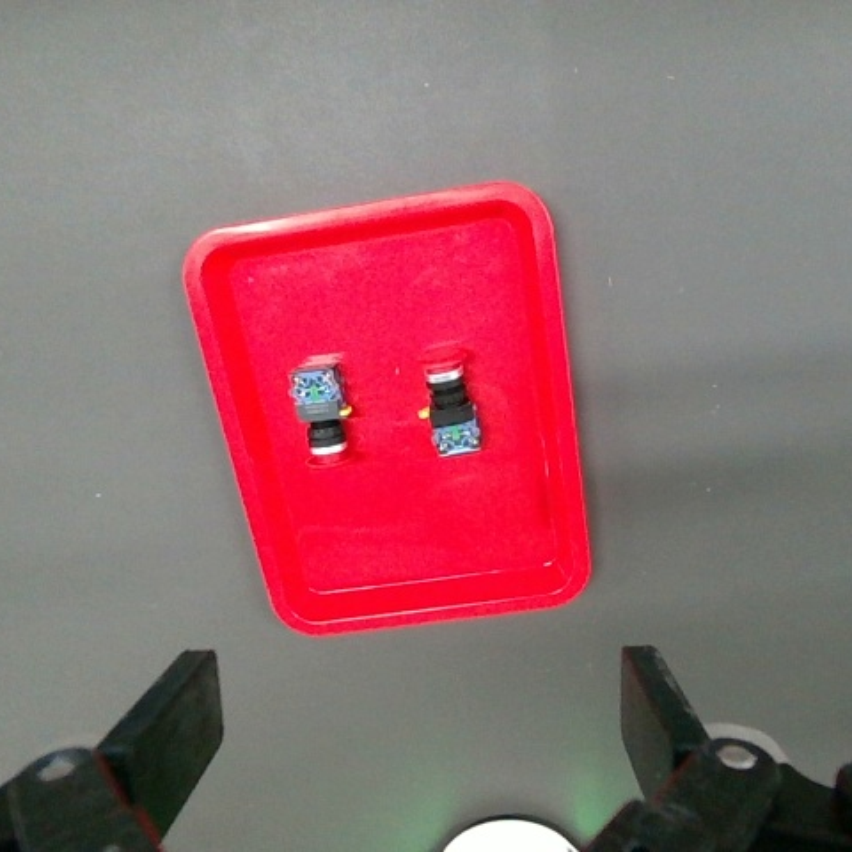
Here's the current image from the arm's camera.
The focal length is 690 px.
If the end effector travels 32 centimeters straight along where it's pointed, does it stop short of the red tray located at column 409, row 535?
Yes

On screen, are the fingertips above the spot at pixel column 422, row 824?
Yes.

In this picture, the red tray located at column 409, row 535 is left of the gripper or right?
Left, judging by the image.

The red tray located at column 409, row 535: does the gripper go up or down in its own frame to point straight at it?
Move down.

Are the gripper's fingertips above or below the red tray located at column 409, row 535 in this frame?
The gripper's fingertips appear below the red tray located at column 409, row 535 in the frame.

